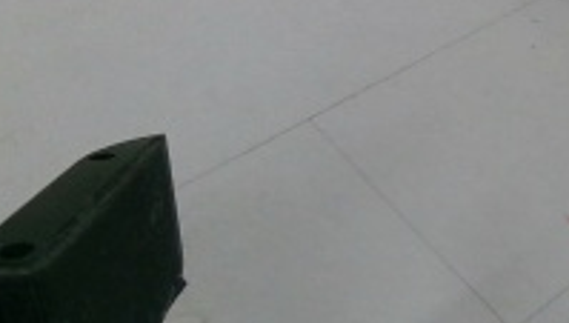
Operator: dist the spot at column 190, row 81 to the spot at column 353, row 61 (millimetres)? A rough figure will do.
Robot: Straight line: 55mm.
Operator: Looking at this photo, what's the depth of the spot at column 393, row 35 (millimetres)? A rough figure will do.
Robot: Around 224mm.
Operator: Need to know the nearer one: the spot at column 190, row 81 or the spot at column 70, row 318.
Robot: The nearer one is the spot at column 70, row 318.
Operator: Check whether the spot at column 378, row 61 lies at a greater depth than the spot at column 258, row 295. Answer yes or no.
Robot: Yes
